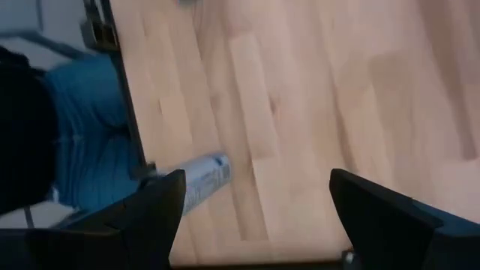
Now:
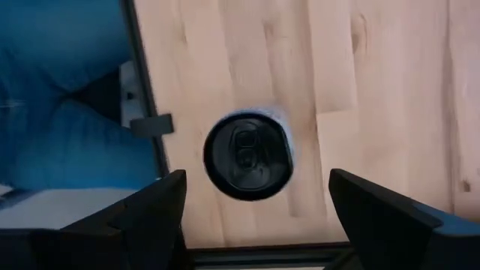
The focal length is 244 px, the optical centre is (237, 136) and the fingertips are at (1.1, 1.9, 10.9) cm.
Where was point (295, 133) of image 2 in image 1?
[238, 175]
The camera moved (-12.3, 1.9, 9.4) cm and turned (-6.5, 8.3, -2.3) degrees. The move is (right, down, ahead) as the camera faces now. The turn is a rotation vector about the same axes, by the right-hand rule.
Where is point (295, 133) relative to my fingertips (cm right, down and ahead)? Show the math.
In image 1: (238, 175)
Lens distortion: small
Corrected for the turn = (238, 175) rotated by (6.5, -8.3, 2.3) degrees = (202, 147)
Parallax in x = 202 − 295 = -93 px
Pixels from centre = 202 − 237 = -35 px
Depth = (focal length × move right − pixels from centre × move ahead) ÷ parallax = (244 × (-12.3) − (-35) × 9.4) ÷ (-93) = (-3001.2 − (-329)) ÷ (-93) = -2672.2 ÷ (-93) = 28.7 cm
Right of the camera = (x − centre x) × depth ÷ focal length = (295 − 237) × 28.7 ÷ 244 = 6.8 cm
Down from the camera = (y − centre y) × depth ÷ focal length = (133 − 136) × 28.7 ÷ 244 = -0.4 cm
From the fingertips = (right, down, depth) − fingertips = (6.8, -0.4, 28.7) − (1.1, 1.9, 10.9) = (5.7, -2.3, 17.8) cm
Would the fingertips close on that exact spot? no
